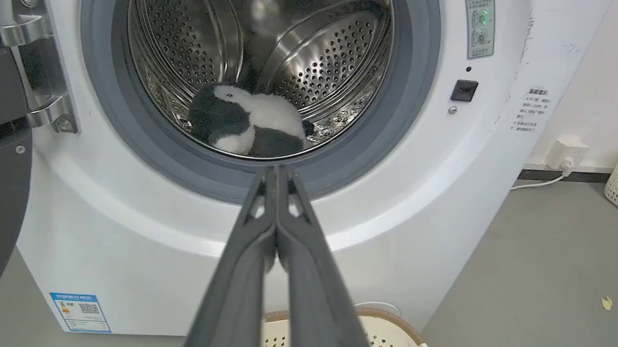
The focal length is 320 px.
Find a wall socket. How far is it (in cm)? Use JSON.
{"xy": [568, 147], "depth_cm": 97.1}
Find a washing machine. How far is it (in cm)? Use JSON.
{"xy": [53, 32], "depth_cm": 28.3}
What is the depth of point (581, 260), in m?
0.791
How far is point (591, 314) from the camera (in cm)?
66.1
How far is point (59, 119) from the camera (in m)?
0.331
